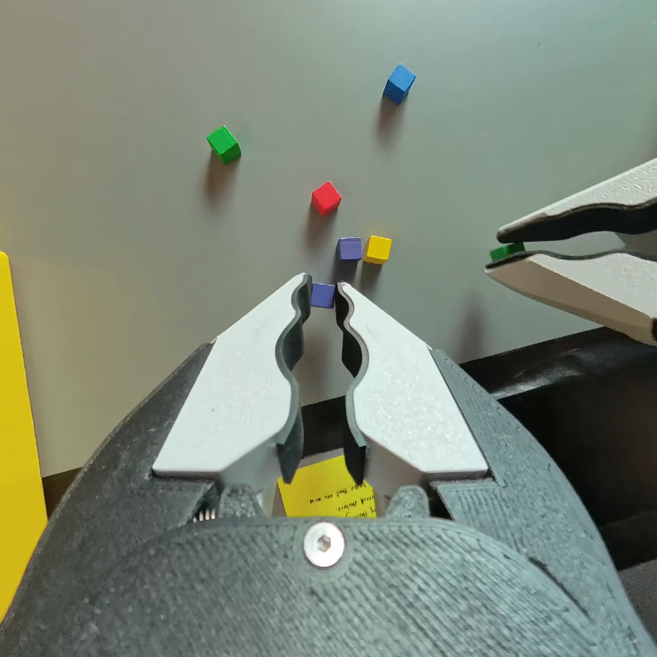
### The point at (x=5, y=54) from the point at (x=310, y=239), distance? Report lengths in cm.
16.0

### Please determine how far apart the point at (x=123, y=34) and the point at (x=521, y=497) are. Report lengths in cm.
23.1

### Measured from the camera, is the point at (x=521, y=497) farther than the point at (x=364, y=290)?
No.

